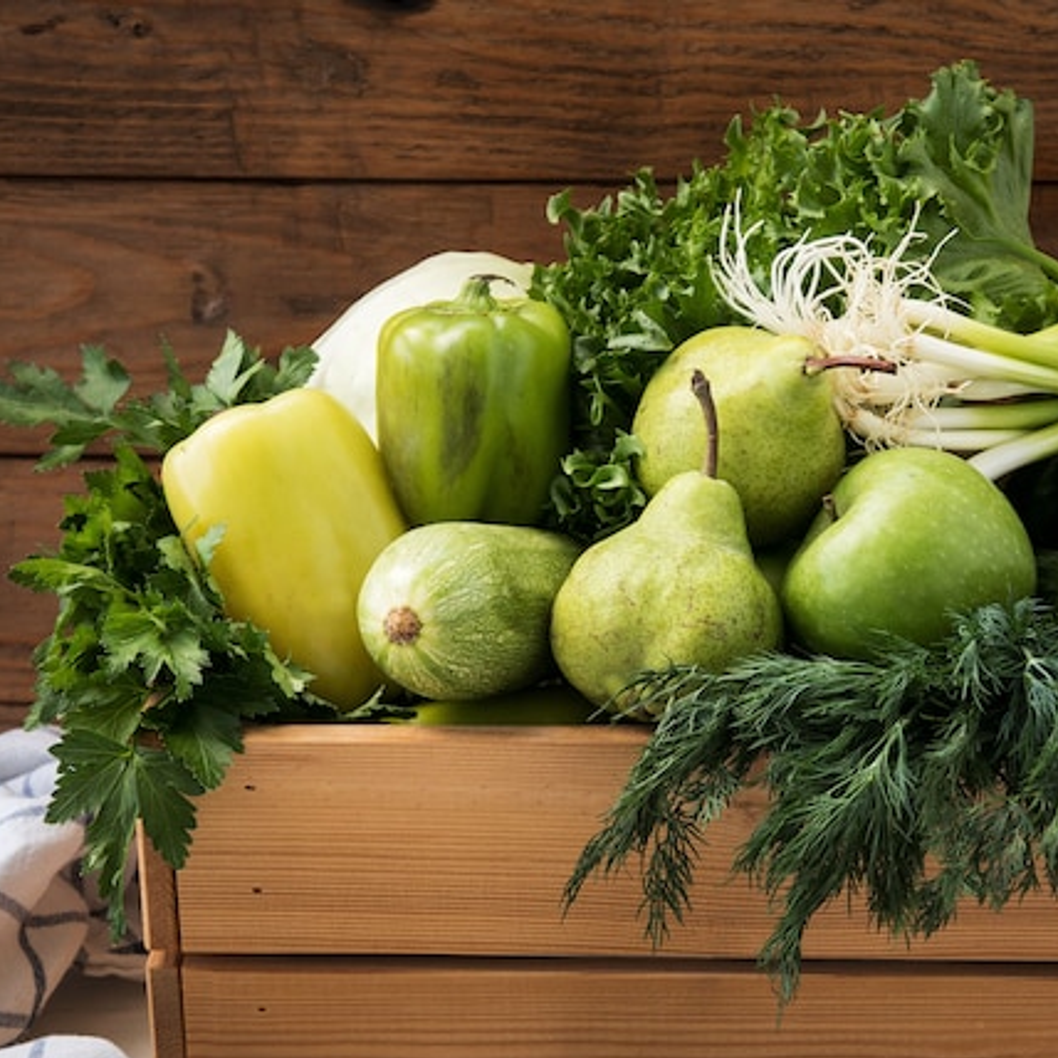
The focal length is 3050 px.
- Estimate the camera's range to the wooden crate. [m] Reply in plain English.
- The distance from the camera to the wooden crate is 1.067 m.
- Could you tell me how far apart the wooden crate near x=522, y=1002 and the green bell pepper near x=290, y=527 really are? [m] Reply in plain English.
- The direct distance between the wooden crate near x=522, y=1002 and the green bell pepper near x=290, y=527 works out to 0.189 m.
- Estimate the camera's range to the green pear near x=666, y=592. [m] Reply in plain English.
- Seen from the camera, the green pear near x=666, y=592 lies at a depth of 1.017 m.
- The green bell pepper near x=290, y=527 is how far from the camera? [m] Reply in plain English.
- The z-distance from the camera to the green bell pepper near x=290, y=527 is 1.089 m.
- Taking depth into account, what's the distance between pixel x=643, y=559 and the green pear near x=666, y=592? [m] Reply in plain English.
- The distance of pixel x=643, y=559 from the green pear near x=666, y=592 is about 0.014 m.
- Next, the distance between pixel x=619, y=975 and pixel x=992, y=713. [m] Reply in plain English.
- The direct distance between pixel x=619, y=975 and pixel x=992, y=713 works out to 0.171 m.
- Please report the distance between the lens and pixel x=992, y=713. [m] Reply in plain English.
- From where the picture was taken, pixel x=992, y=713 is about 0.980 m away.
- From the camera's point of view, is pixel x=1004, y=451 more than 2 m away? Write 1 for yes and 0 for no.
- 0
